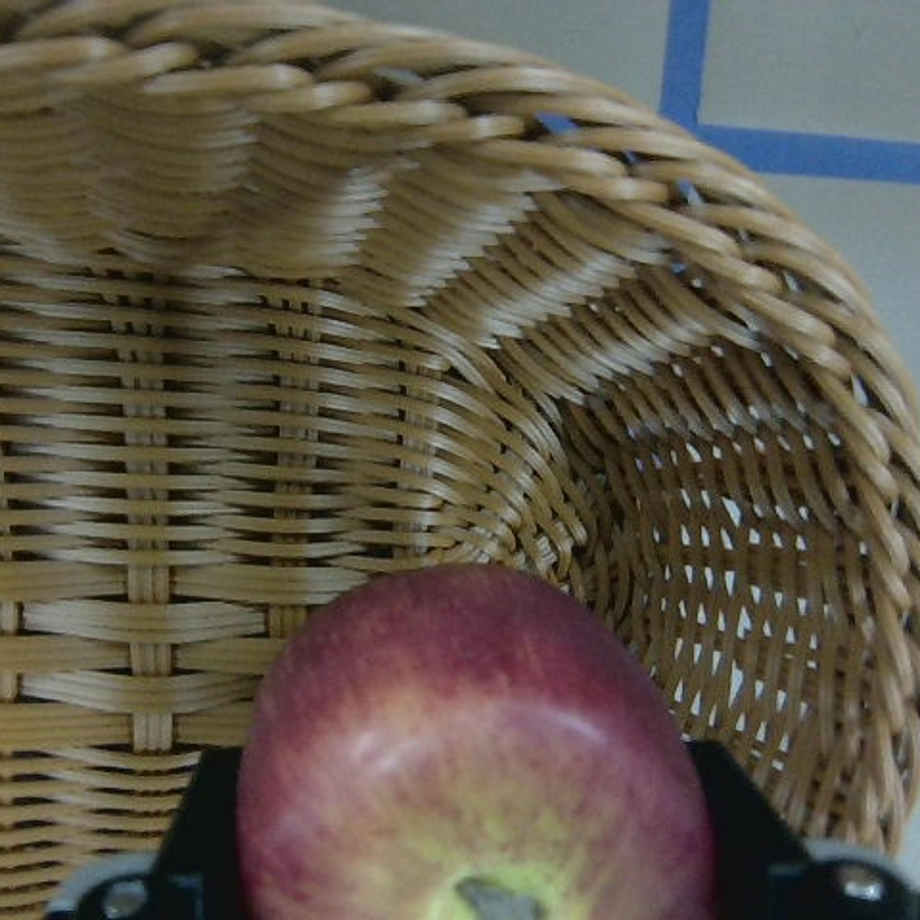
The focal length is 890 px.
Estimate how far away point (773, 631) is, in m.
0.204
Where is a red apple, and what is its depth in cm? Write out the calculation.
Pixel: (462, 756)
Edge pixels: (248, 742), (681, 742)
Size in the image = 681 - 248 = 433 px
Physical size ~ 6.7 cm
Depth = focal length * physical size / size in the image = 890 * 6.7 / 433 = 13.8 cm
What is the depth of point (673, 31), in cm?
20.9
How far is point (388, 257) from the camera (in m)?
0.178
